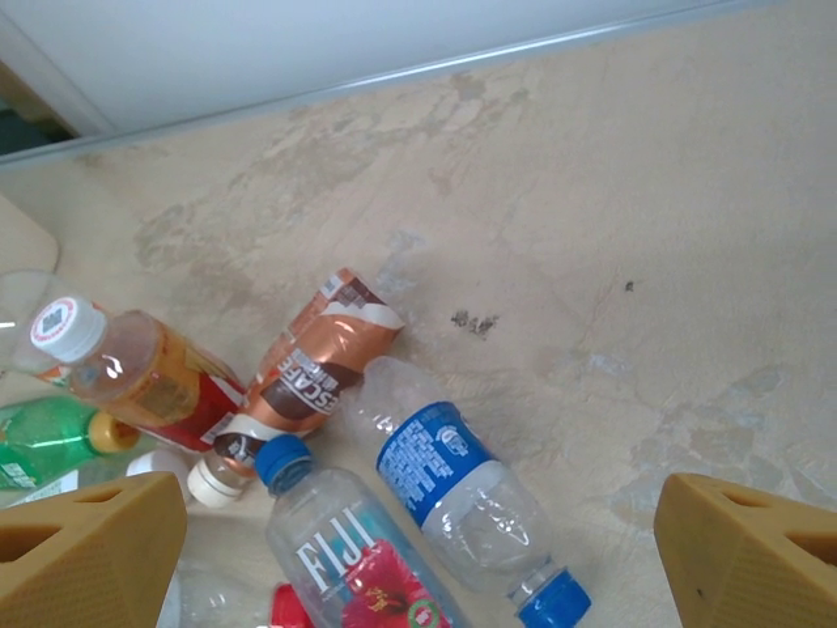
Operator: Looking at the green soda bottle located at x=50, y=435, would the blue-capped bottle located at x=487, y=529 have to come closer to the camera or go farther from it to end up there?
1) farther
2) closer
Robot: 1
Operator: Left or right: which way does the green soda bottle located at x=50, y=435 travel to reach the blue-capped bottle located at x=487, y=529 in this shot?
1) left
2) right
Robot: 2
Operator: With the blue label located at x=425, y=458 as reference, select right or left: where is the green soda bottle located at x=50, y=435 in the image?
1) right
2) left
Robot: 2
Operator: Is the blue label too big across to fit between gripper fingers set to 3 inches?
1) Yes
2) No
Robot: 2
